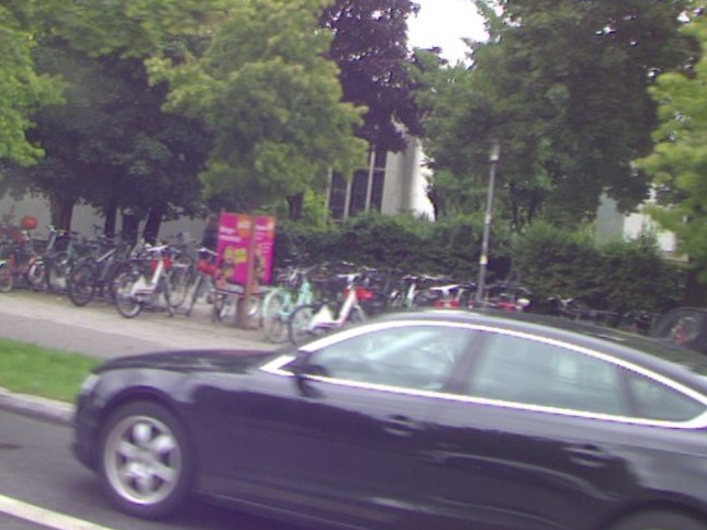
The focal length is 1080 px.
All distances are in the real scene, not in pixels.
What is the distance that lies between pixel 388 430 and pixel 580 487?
0.94m

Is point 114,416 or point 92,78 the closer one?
point 114,416

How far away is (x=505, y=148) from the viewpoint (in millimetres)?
24322

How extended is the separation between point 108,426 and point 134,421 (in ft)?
0.84

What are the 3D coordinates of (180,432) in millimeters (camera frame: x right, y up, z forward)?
(-960, -893, 5907)

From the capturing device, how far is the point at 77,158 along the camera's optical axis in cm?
2834

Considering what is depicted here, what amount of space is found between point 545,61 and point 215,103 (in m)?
7.91

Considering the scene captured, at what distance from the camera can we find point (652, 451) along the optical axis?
4932mm

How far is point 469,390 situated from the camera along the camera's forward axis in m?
5.44

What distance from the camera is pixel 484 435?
5.29 metres

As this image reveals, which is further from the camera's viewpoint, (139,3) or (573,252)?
(573,252)

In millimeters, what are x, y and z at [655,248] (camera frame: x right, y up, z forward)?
(8597, 458, 32234)

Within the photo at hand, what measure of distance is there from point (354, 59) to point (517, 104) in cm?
1960

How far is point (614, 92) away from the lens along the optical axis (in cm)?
2159

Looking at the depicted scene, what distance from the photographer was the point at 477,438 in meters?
5.30

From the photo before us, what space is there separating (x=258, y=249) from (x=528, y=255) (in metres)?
17.9

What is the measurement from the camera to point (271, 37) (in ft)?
52.6

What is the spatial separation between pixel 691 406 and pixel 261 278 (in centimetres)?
1243

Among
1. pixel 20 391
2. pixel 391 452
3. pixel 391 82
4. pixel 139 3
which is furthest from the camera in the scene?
pixel 391 82

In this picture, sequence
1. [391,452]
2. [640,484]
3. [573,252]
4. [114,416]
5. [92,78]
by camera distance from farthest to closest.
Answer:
[573,252] → [92,78] → [114,416] → [391,452] → [640,484]

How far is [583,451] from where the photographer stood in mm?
5104

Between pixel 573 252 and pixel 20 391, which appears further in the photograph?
pixel 573 252

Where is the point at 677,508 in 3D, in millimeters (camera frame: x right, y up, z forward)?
(1479, -1082, 5180)
